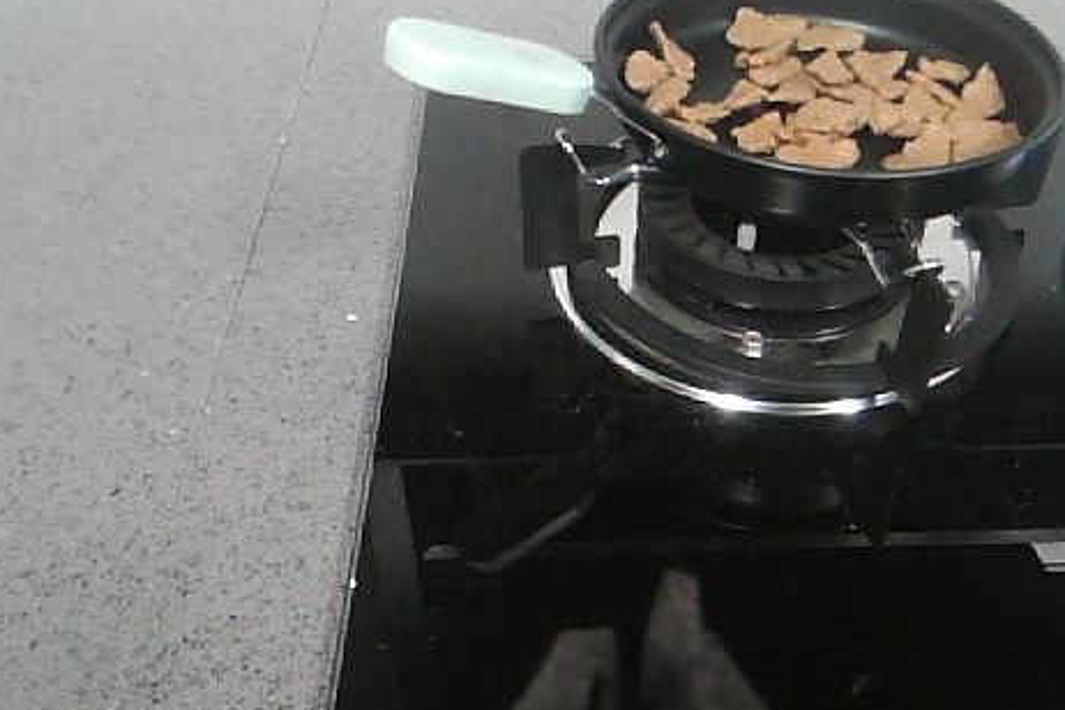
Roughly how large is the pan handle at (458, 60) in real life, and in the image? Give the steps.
Physical size: about 6.1 cm
Edge pixels: (386, 46), (591, 87)
Apparent size = sqrt((591 - 386)^2 + (87 - 46)^2) = 209 px
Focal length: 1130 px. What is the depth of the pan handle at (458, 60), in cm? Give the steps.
Distance = focal length * physical size / apparent size = 1130 * 6.1 / 209 = 33.0 cm
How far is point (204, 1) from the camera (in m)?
0.605
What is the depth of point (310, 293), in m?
0.437
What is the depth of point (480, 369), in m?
0.406
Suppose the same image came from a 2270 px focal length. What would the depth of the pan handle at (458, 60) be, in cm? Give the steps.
Distance = focal length * physical size / apparent size = 2270 * 6.1 / 209 = 66.3 cm
